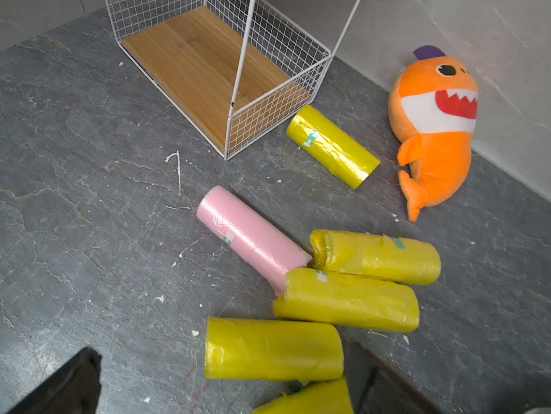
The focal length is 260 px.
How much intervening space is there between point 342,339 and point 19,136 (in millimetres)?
489

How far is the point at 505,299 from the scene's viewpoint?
1.284ft

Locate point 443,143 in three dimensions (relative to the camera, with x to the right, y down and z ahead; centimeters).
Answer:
(22.2, -8.0, 40.1)

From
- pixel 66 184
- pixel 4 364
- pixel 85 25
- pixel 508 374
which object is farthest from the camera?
pixel 85 25

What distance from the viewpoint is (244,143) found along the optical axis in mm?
390

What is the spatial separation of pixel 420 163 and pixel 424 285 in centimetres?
16.5

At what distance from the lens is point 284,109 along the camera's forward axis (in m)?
0.431

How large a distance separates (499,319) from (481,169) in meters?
0.225

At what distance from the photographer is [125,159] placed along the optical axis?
0.332 metres

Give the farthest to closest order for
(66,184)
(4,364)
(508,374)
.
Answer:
1. (508,374)
2. (66,184)
3. (4,364)

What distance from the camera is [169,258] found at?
0.962 ft

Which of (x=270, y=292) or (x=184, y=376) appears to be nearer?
(x=184, y=376)

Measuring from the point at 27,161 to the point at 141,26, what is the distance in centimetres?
30.1

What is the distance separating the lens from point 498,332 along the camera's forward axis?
36.7cm

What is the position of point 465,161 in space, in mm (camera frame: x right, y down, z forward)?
(249, -57, 401)

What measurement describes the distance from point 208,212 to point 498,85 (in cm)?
47.6

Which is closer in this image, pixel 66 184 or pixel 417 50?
pixel 66 184

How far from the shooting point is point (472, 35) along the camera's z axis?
0.446 metres

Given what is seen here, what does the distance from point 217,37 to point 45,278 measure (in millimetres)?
454

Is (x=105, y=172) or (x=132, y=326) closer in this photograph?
(x=132, y=326)

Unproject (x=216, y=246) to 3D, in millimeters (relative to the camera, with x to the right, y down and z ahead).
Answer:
(-76, 46, 316)

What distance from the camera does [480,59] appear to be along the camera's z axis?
0.456 metres

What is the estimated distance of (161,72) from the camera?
40.4 centimetres
